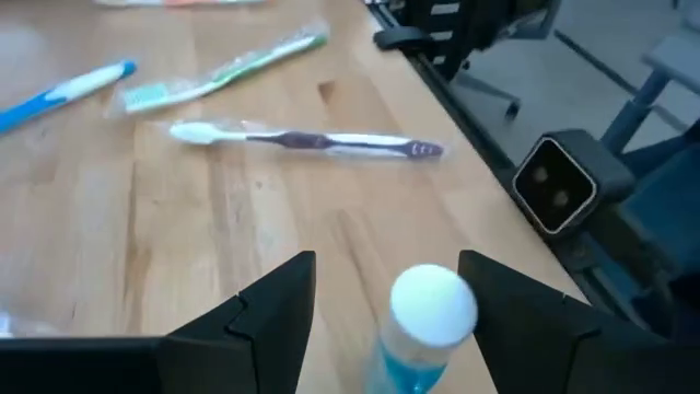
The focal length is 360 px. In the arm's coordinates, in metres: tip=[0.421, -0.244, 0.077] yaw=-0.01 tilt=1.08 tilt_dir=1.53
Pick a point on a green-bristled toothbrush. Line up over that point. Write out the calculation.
Green-bristled toothbrush: at (147, 97)
Going straight down, the gripper lands at: (364, 350)
Gap right in the image ≈ -0.161 m
Gap up in the image ≈ 0.171 m
Image right, in the arm's axes = (cos(yaw), sin(yaw)) = (cos(-0.01), sin(-0.01)) = (1.000, -0.010)
Image up, in the arm's axes = (-sin(yaw), cos(yaw)) = (0.010, 1.000)
Move = gap right × image right + gap up × image up = -0.161 × (1.000, -0.010) + 0.171 × (0.010, 1.000) = (-0.159, 0.173) m
Target = tip + move = (0.421, -0.244) + (-0.159, 0.173) = (0.262, -0.071) m
Distance to move = √((-0.159)² + 0.173²) = 0.235 m
Lined up to begin with (within 0.02 m)? 0.235 ≥ 0.02, so no
